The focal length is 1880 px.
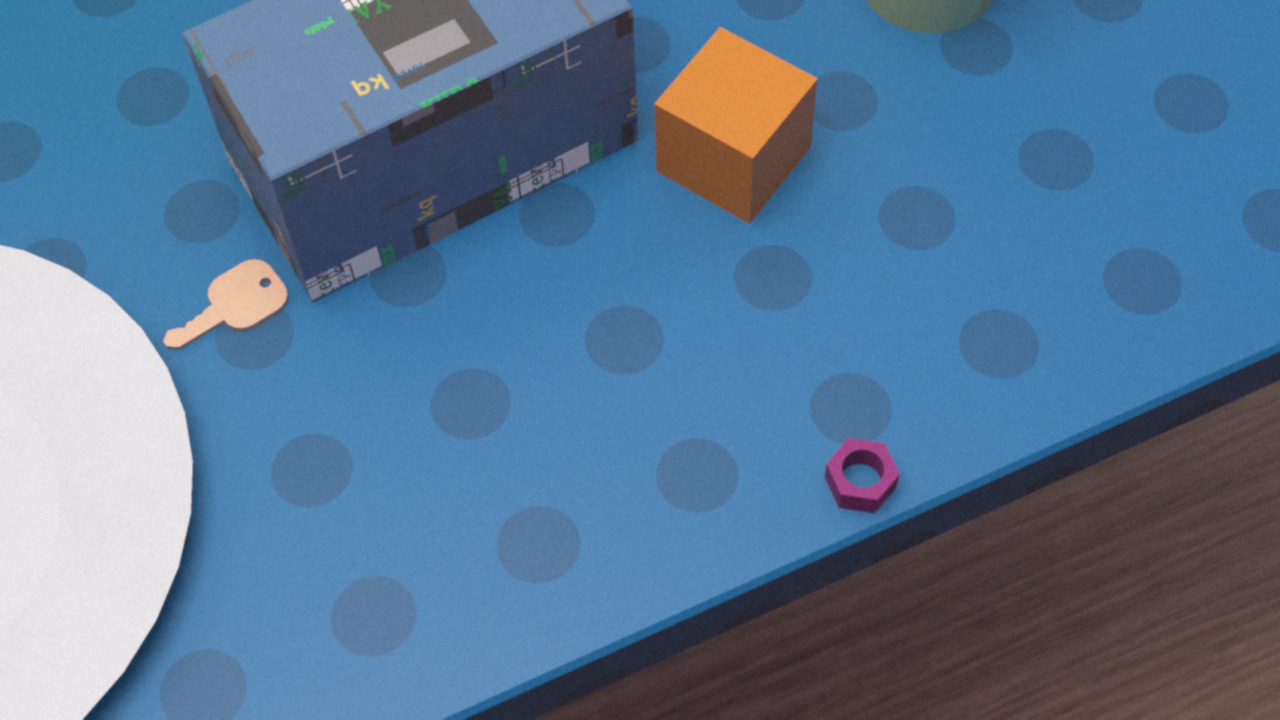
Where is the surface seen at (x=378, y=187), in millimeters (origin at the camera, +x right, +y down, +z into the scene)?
(-81, -53, 583)

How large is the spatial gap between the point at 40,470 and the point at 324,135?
0.138m

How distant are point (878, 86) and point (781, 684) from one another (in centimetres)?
61.7

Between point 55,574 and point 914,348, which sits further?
point 914,348

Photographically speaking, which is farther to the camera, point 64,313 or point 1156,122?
point 1156,122

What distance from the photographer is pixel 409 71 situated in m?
0.570

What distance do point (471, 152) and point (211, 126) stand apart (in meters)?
0.110

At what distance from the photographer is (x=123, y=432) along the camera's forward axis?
58.0 cm

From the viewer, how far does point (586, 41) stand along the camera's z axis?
0.582m

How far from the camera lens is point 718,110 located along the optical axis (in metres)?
0.601

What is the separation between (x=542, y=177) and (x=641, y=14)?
0.082m

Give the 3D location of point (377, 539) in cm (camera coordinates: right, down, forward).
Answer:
(-8.0, 5.5, 57.3)

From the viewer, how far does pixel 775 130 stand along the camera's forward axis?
597 millimetres

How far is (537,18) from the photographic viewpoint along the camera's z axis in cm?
57.9

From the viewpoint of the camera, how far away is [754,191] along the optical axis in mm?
611

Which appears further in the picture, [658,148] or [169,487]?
[658,148]

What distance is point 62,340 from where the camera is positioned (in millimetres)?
596
